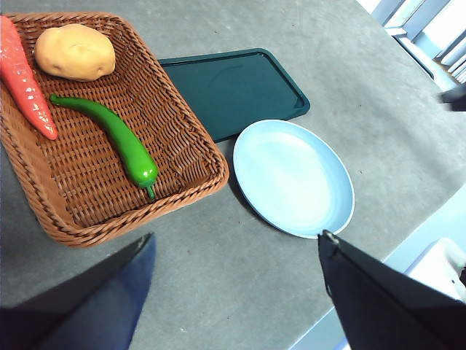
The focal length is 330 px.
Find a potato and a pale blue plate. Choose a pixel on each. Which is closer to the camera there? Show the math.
Potato: at (75, 51), depth: about 39.4 cm
Pale blue plate: at (293, 179), depth: about 50.1 cm
Compare the depths: 39.4 < 50.1
Closer to the camera: potato
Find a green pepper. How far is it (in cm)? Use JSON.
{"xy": [110, 133], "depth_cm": 38.5}
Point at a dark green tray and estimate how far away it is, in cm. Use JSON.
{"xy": [233, 87], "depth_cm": 55.4}
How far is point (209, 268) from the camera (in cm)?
37.7
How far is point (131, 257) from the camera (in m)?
0.106
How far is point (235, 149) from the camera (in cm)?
46.3
